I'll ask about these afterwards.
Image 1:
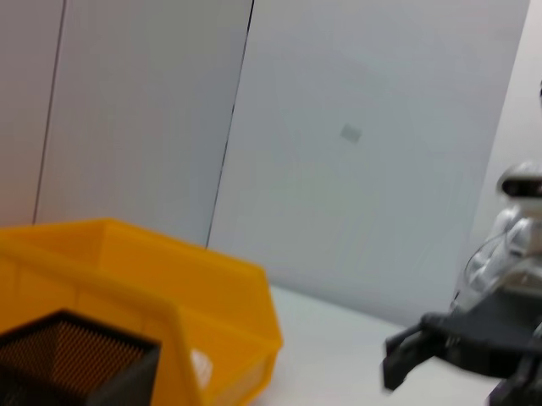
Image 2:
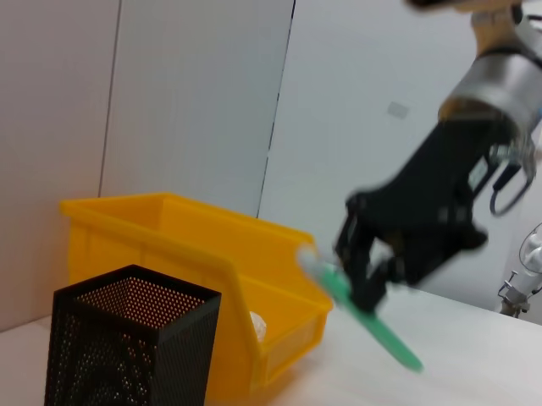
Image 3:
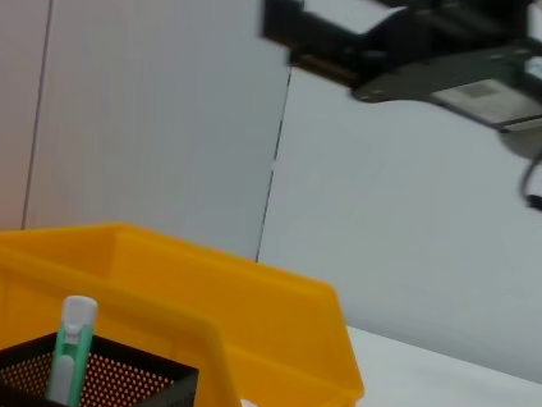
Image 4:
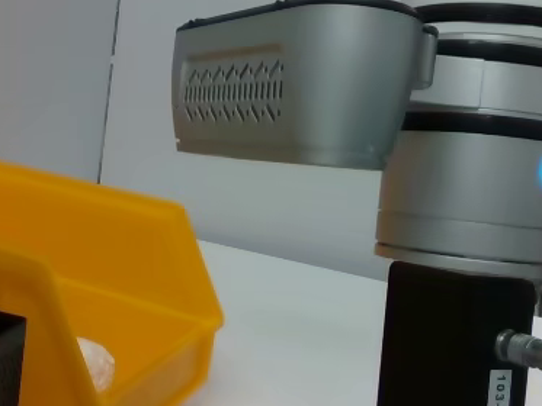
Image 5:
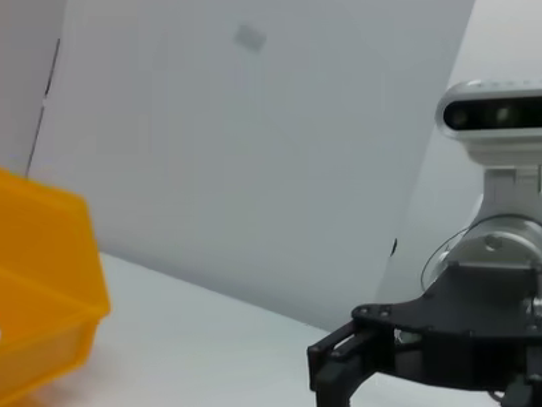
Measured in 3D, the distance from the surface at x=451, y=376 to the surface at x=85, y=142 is 56.4cm.
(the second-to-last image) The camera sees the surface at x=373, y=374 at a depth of 61.3cm.
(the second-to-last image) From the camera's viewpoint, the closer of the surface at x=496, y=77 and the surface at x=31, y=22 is the surface at x=496, y=77.
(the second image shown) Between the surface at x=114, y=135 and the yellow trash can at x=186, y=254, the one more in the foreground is the yellow trash can at x=186, y=254.
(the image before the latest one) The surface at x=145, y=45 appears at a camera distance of 85.5cm.
